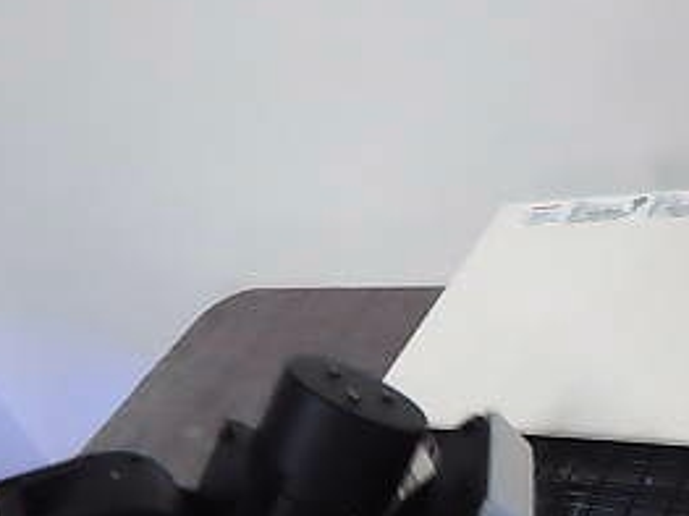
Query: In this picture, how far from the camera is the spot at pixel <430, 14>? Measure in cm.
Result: The camera sees the spot at pixel <430, 14> at a depth of 94.6 centimetres.
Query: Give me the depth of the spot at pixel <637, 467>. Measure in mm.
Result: The distance between the lens and the spot at pixel <637, 467> is 748 millimetres.
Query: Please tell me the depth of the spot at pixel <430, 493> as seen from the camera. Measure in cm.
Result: Relative to the camera, the spot at pixel <430, 493> sits at a depth of 43.5 centimetres.
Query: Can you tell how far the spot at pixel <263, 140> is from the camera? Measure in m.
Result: The spot at pixel <263, 140> has a depth from the camera of 1.133 metres.
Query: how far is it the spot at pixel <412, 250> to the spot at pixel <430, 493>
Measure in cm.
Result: distance from the spot at pixel <412, 250> to the spot at pixel <430, 493> is roughly 69.6 centimetres
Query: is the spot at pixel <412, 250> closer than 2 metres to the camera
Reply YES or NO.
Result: YES
